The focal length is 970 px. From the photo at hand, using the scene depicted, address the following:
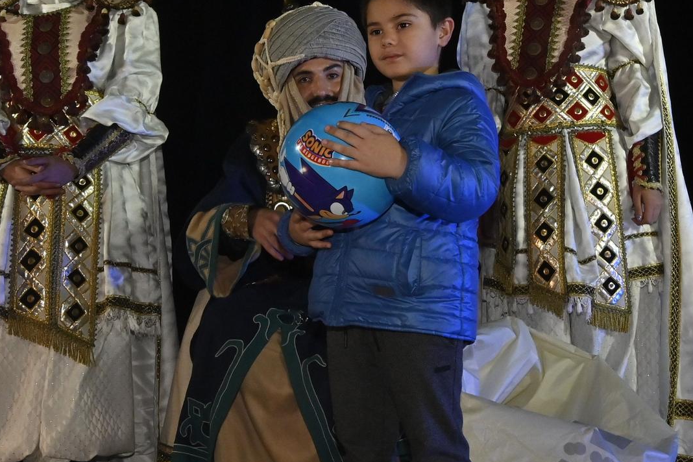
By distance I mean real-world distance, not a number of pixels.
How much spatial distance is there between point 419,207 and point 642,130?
4.24 feet

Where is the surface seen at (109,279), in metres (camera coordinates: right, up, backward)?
(-0.75, -0.15, -3.10)

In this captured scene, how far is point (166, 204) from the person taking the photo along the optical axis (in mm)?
3432

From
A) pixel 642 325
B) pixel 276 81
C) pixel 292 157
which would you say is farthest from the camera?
pixel 642 325

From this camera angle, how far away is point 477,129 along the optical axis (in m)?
2.00

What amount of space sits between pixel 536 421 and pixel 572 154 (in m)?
0.86

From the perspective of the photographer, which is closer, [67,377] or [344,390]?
[344,390]

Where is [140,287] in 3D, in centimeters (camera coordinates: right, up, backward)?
(-67, -18, -316)

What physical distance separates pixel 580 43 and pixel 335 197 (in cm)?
143

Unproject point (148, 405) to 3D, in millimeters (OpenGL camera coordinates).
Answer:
(-660, -581, -3280)

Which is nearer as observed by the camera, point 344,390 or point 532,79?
point 344,390

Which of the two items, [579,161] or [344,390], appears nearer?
[344,390]

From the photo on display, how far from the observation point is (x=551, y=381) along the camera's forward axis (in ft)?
9.19

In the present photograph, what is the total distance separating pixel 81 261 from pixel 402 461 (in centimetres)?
121

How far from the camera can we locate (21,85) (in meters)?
3.12

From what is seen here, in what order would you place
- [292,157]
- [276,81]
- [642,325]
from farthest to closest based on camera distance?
[642,325]
[276,81]
[292,157]

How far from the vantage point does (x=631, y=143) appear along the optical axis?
2976mm

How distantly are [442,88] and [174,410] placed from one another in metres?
1.50

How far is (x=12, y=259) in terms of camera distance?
3.03 m

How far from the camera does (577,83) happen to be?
296cm

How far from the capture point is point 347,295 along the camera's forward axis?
2.01 metres

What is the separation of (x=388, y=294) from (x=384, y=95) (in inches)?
24.2

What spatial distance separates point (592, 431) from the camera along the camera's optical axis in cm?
245
